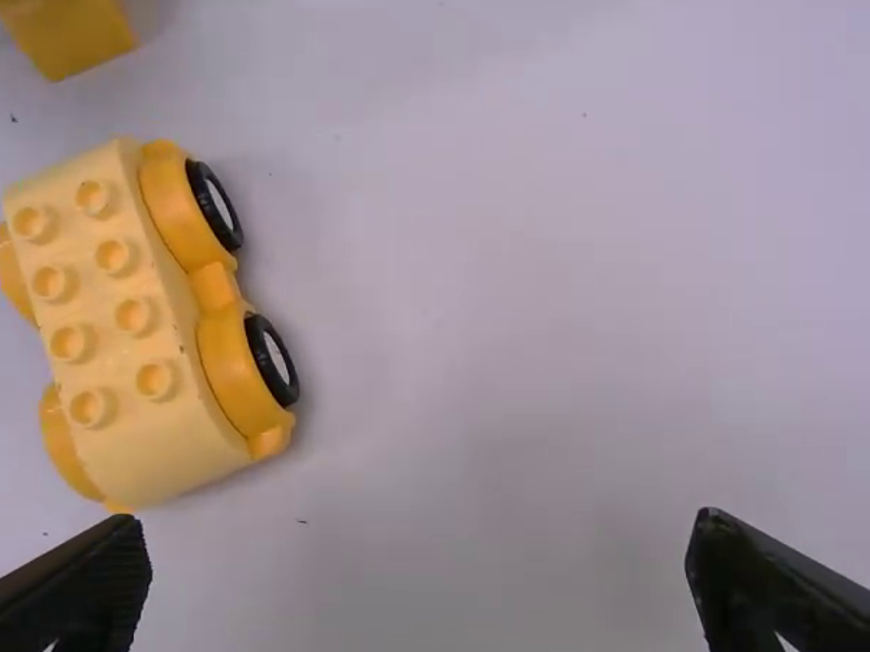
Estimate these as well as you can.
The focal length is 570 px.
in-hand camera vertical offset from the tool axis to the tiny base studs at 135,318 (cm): up by 2
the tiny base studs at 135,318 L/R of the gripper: left
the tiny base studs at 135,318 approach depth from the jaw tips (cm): 5
